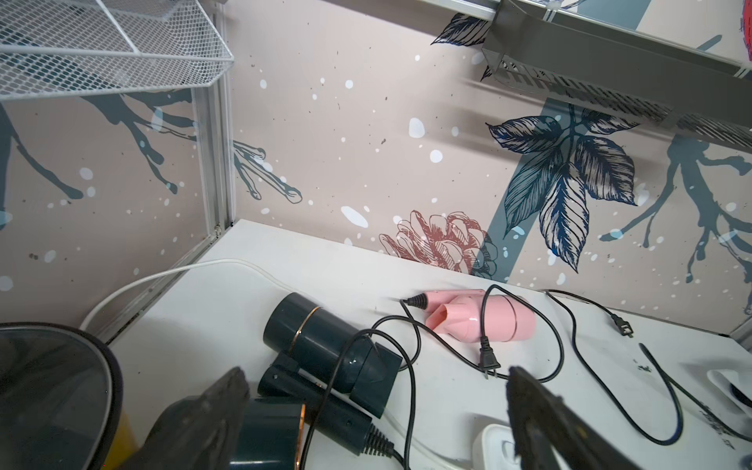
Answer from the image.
Is the pink blow dryer right of the gripper or left of it?
Answer: right
Is the small black plug at (x=489, y=364) right of the gripper or left of it?
Answer: right
Teleop check — nudging the hand 9 cm forward, would it still be short of the pink blow dryer?
Answer: yes
how far in front of the tool tip is the small black plug at (x=489, y=364), along the approach
(in cm)
Answer: 18.5
